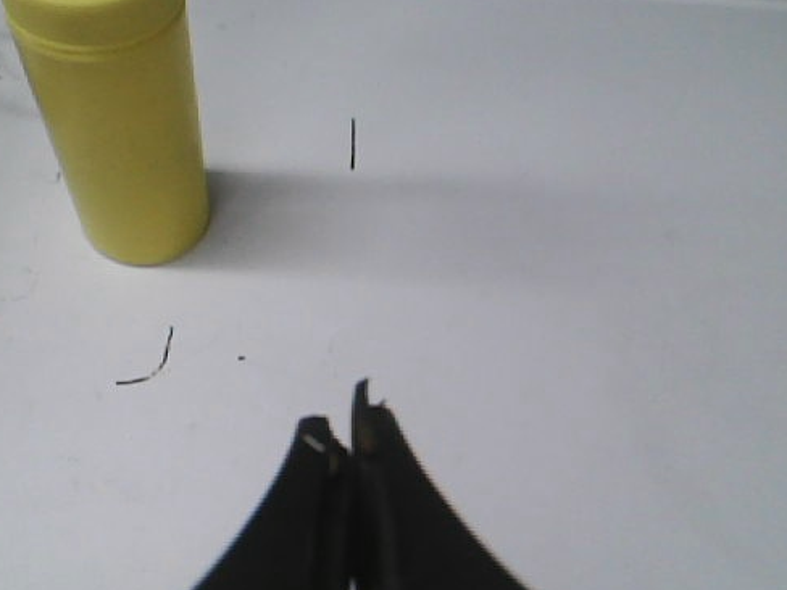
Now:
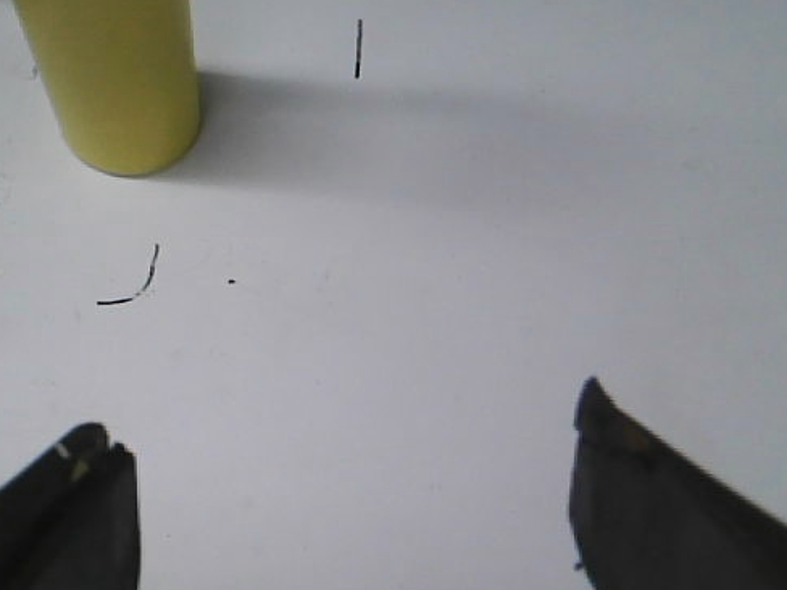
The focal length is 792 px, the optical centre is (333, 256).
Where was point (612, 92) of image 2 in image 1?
[587, 173]
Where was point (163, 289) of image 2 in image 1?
[178, 367]
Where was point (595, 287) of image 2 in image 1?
[582, 353]
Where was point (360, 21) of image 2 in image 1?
[353, 120]
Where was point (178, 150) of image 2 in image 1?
[189, 241]
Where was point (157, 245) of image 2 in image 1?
[171, 328]
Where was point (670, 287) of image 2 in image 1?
[653, 350]
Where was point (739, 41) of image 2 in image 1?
[703, 122]
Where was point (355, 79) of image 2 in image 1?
[351, 170]
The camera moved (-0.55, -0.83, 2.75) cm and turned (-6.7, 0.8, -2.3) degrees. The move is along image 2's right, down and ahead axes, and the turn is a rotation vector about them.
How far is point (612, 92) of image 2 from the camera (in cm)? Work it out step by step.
Same point in image 1: (587, 173)
Lens distortion: small
Without the rotation = (587, 173) rotated by (6.7, -0.8, 2.3) degrees = (584, 89)
Disparity in x = 584 - 612 = -28 px
Pixels from centre = 584 - 333 = 251 px
Depth = (focal length * move right - pixels from centre * move ahead) / disparity = (792 * (-0.55) - 251 * 2.75) / (-28) = (-435.6 - 690.25) / (-28) = -1125.85 / (-28) = 40.2 cm
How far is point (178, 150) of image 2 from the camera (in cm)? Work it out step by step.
Same point in image 1: (189, 241)
Lens distortion: small
Without the rotation = (189, 241) rotated by (6.7, -0.8, 2.3) degrees = (179, 141)
Disparity in y = 141 - 150 = -9 px, too small to triangulate
Depth by eye ≈ 36.3 cm
